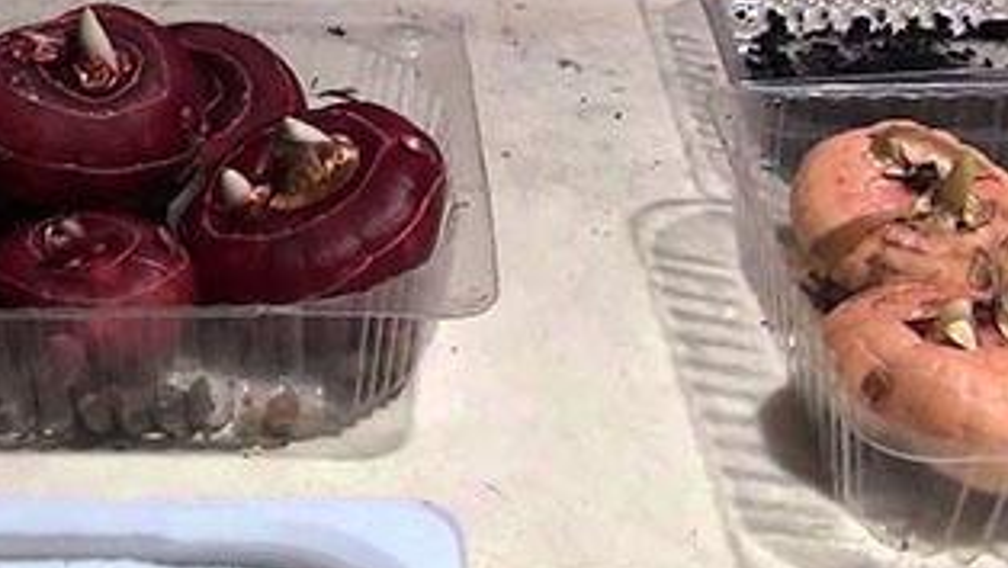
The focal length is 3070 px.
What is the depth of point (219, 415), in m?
0.758
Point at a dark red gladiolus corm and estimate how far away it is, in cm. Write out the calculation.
Location: (319, 206)
Endpoints: (194, 258), (441, 158)
Size in pixels = sqrt((441 - 194)**2 + (258 - 158)**2) = 266 px
Actual size ~ 6.6 cm
Depth = focal length * actual size / size in pixels = 3070 * 6.6 / 266 = 76.2 cm
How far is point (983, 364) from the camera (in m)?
0.722
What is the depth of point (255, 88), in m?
0.813
